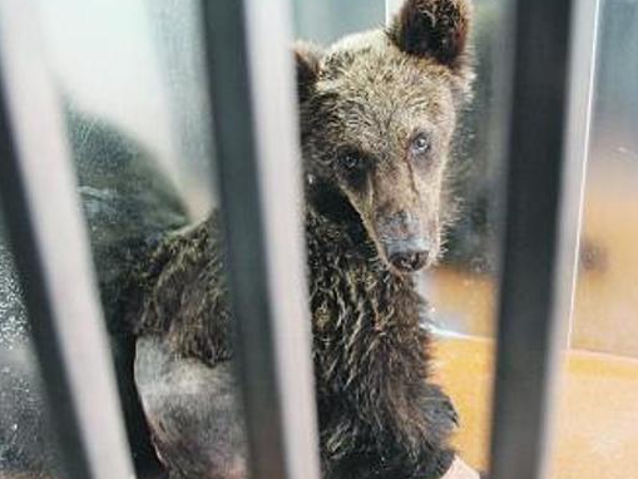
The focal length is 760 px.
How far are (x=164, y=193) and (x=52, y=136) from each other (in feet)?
3.02

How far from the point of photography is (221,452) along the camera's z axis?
1.06 meters

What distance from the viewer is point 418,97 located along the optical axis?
107 cm

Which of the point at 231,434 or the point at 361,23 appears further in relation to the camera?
the point at 361,23

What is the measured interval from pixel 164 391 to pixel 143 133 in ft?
1.16

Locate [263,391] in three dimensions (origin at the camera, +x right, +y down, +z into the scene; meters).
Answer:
(-0.02, 0.05, 0.25)

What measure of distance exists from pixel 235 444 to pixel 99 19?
1.88ft

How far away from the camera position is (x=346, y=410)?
3.34 feet

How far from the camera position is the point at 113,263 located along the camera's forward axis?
109 centimetres

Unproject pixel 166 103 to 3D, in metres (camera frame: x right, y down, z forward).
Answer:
(-0.21, -0.18, 1.06)

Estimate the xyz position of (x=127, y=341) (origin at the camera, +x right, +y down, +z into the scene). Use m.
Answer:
(-0.27, 0.15, 1.13)

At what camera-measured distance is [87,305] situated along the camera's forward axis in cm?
27

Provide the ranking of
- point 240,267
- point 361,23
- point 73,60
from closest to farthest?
point 240,267
point 73,60
point 361,23

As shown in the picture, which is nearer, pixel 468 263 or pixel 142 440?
pixel 142 440

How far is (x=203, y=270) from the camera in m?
1.03

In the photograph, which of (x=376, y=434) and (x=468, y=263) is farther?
(x=468, y=263)

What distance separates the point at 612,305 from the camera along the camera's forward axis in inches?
52.6

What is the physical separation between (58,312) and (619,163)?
1.16 meters

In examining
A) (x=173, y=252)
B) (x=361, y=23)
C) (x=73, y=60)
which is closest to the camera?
(x=73, y=60)

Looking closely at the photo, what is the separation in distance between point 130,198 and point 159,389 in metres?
0.27

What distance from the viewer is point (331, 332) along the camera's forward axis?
39.4 inches

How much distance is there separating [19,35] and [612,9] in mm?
1127

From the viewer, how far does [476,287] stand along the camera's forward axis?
4.78 ft
